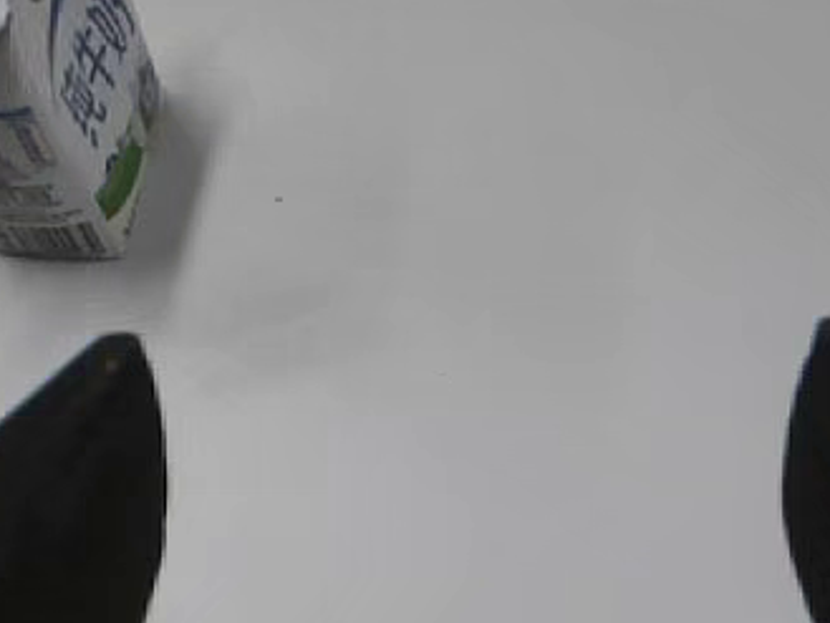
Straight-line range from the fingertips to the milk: 17.6 cm.
